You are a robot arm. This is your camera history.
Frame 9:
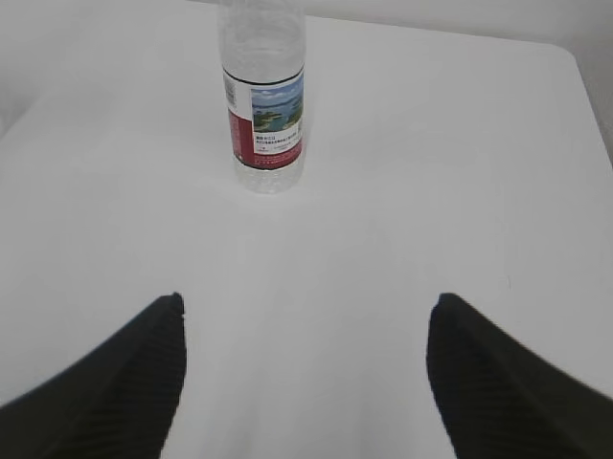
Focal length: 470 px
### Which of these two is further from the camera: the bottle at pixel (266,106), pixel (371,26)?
Between the bottle at pixel (266,106) and pixel (371,26), the more distant from the lens is pixel (371,26).

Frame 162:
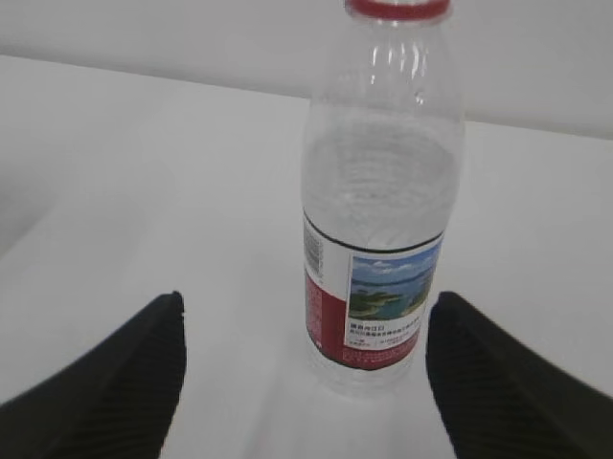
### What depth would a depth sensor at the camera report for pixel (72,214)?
The distance from the camera to pixel (72,214) is 38.3 centimeters.

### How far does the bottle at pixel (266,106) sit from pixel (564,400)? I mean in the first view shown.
From pixel (564,400) to the bottle at pixel (266,106) it is 31.0 centimeters.

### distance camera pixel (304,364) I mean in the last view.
By my estimate, pixel (304,364) is 28.2 centimeters from the camera.

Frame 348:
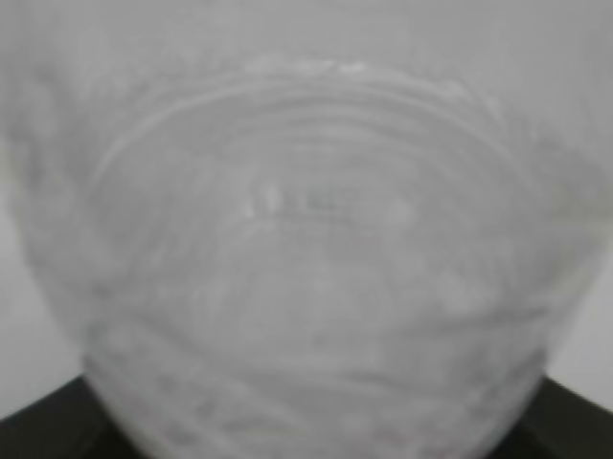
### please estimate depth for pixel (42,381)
Pixel (42,381) sits 30.0 centimeters from the camera.

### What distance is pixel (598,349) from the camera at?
Looking through the camera, pixel (598,349) is about 32.2 centimeters away.

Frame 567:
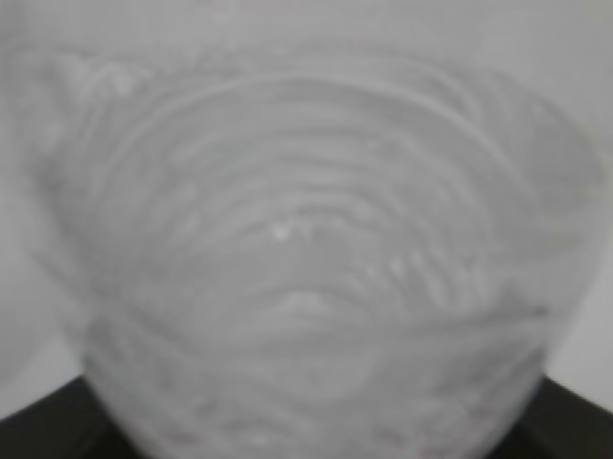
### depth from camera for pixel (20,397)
The camera depth at pixel (20,397) is 27.3 centimeters.

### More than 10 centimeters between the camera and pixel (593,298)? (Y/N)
Y

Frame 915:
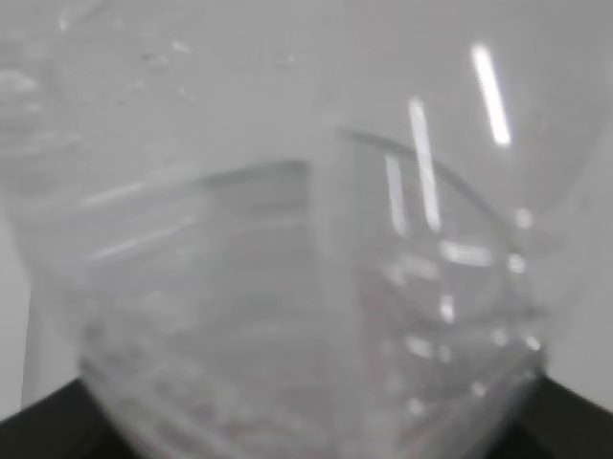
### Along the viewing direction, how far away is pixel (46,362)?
Looking through the camera, pixel (46,362) is about 44.9 centimeters away.

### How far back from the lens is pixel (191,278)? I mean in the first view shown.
Measured from the camera, pixel (191,278) is 37.7 centimeters away.

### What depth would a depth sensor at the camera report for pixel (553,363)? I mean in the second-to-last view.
From where the picture was taken, pixel (553,363) is about 26.1 centimeters away.

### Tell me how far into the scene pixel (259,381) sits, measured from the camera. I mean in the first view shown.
The depth of pixel (259,381) is 32.9 centimeters.

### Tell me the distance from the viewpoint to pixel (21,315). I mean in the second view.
Pixel (21,315) has a depth from the camera of 31.0 centimeters.

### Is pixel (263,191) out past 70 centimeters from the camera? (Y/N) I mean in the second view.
N

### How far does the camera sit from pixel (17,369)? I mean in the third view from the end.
The camera's distance to pixel (17,369) comes out to 30.8 centimeters.

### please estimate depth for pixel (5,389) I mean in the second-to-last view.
The image puts pixel (5,389) at a depth of 27.6 centimeters.

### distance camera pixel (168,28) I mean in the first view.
Pixel (168,28) is at a depth of 58.8 centimeters.

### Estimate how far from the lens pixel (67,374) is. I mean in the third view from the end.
Pixel (67,374) has a depth from the camera of 30.5 centimeters.

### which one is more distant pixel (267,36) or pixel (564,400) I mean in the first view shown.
Between pixel (267,36) and pixel (564,400), the more distant from the lens is pixel (267,36).

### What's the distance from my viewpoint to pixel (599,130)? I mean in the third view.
Pixel (599,130) lies at roughly 39.4 centimeters from the camera.

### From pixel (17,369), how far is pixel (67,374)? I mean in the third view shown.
The actual distance between pixel (17,369) and pixel (67,374) is close to 3.4 centimeters.

